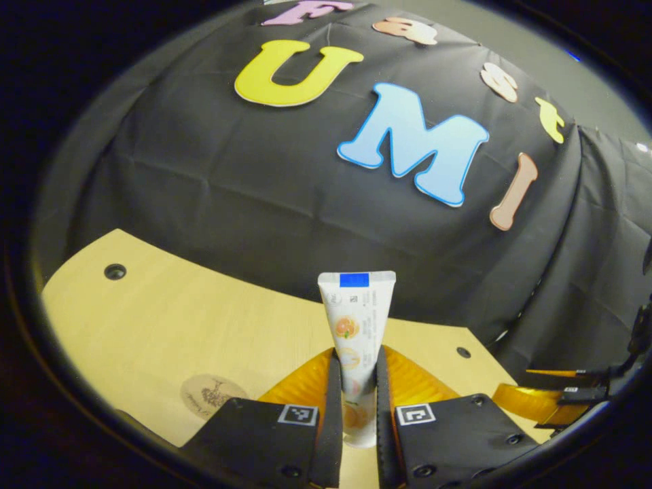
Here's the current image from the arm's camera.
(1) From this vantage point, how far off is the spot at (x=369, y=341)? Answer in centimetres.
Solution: 10.2 cm
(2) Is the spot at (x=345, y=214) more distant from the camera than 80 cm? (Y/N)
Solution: N
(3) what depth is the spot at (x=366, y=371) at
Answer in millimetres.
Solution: 106 mm
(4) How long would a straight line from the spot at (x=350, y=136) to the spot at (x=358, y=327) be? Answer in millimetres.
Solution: 603 mm
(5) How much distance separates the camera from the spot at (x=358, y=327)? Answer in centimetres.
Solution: 9.9 cm
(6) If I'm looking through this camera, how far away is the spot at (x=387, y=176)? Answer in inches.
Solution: 23.1 in
